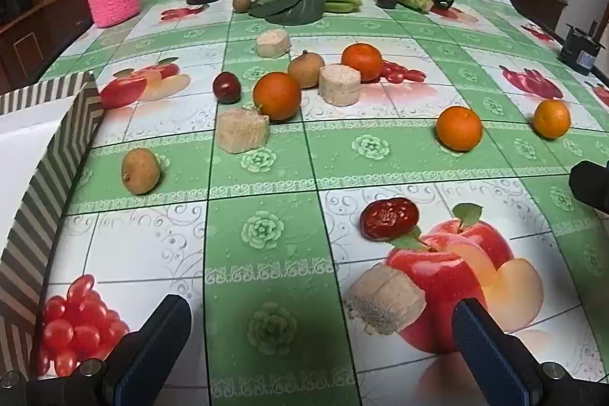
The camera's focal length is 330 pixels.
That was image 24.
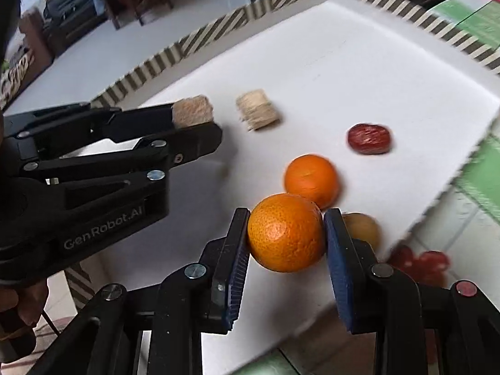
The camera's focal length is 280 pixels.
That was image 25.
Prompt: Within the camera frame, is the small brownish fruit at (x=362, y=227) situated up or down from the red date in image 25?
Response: down

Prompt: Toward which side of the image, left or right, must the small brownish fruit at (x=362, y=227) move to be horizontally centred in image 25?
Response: left

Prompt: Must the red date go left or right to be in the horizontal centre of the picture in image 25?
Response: left

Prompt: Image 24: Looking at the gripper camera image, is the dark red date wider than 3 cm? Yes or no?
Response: no

